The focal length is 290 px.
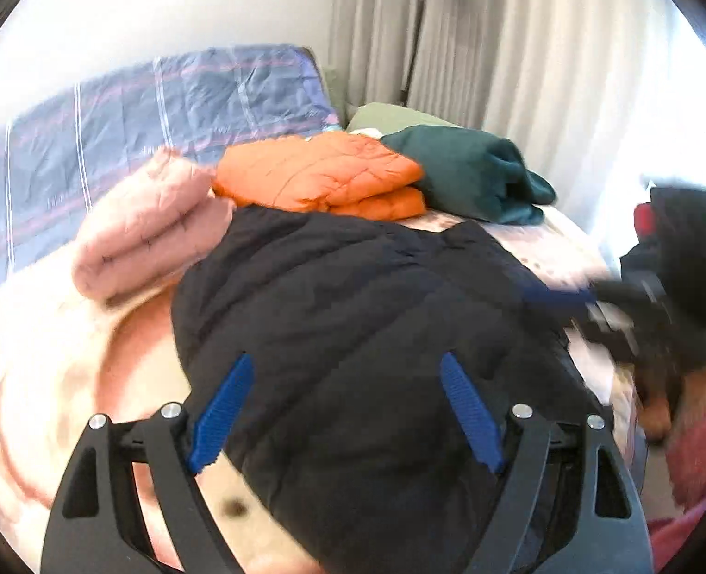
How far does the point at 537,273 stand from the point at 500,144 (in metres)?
0.19

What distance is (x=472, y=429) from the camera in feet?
0.26

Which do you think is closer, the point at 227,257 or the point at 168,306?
the point at 227,257

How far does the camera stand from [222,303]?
0.18 meters

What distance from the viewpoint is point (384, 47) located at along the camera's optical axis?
1.02 metres

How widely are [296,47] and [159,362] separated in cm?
136.1

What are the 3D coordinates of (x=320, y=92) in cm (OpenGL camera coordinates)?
(-13.9, 84.4, -103.5)

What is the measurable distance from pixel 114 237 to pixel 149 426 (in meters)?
0.26

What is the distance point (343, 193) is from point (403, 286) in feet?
0.61

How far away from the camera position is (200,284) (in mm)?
194

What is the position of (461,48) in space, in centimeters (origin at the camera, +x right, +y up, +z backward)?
(45.4, 97.0, -80.3)

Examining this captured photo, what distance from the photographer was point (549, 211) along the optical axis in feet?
1.71

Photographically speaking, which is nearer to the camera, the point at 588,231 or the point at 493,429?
the point at 493,429

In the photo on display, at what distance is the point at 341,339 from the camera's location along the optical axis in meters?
0.16

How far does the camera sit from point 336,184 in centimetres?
32.7

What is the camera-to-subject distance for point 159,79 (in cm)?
61.5

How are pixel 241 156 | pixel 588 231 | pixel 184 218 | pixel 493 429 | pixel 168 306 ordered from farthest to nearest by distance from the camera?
pixel 588 231
pixel 241 156
pixel 184 218
pixel 168 306
pixel 493 429
